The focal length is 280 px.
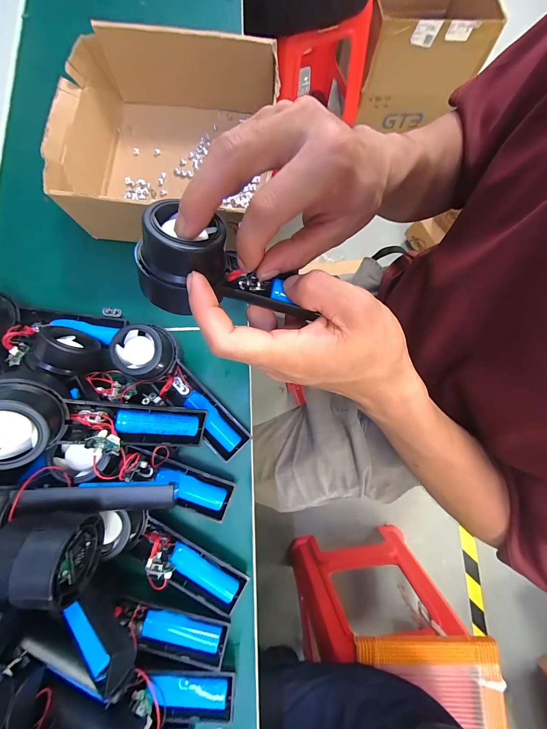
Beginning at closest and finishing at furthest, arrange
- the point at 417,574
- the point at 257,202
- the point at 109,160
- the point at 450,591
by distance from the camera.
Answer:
the point at 257,202 → the point at 109,160 → the point at 417,574 → the point at 450,591

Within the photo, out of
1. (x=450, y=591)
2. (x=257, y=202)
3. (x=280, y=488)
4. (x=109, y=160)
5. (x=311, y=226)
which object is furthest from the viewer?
(x=450, y=591)

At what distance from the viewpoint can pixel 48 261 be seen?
326 millimetres

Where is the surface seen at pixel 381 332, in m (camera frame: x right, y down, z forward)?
(0.064, -0.019, 0.170)

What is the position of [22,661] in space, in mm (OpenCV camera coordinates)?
(-166, 197, 188)

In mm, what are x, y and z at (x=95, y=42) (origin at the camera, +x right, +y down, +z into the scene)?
(-190, -344, 305)

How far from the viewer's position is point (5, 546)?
7.26 inches

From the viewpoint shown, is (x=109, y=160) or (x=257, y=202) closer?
(x=257, y=202)

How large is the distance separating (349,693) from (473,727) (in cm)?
25.1

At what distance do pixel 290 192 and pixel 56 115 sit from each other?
0.326m

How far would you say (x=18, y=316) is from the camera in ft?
0.955

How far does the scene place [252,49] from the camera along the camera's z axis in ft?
0.987

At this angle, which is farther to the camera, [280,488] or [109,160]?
[280,488]

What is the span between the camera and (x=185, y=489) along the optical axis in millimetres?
266

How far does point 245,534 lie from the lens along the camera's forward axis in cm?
29.1

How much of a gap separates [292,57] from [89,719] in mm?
1284

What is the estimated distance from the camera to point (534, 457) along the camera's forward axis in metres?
0.201

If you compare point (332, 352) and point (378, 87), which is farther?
point (378, 87)

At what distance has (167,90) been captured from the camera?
343mm

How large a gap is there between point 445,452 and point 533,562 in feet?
0.363

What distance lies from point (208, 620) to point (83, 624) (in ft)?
0.340

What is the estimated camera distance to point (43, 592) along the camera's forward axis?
0.169 meters

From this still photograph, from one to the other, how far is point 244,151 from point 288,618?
3.813 feet
